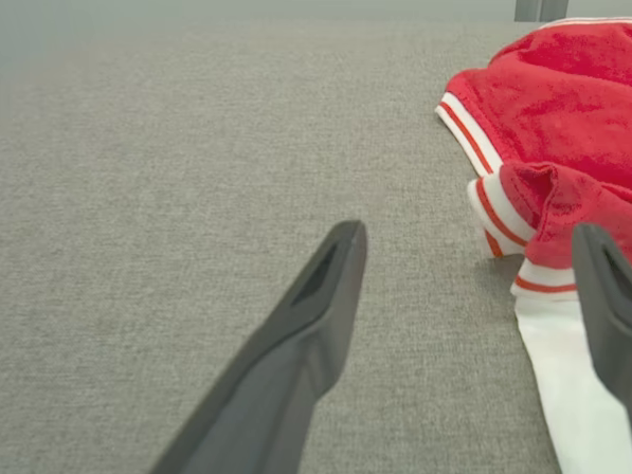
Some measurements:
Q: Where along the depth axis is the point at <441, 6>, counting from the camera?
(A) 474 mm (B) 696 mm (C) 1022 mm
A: B
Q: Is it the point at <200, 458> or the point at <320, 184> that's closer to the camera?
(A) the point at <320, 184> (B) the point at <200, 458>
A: B
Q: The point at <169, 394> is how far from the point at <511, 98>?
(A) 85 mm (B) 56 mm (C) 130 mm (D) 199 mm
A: D
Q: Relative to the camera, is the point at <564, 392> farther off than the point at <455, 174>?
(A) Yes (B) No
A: B
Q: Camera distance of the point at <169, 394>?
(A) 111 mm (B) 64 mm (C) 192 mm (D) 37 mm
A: C
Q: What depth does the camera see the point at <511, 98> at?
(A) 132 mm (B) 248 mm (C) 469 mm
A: B
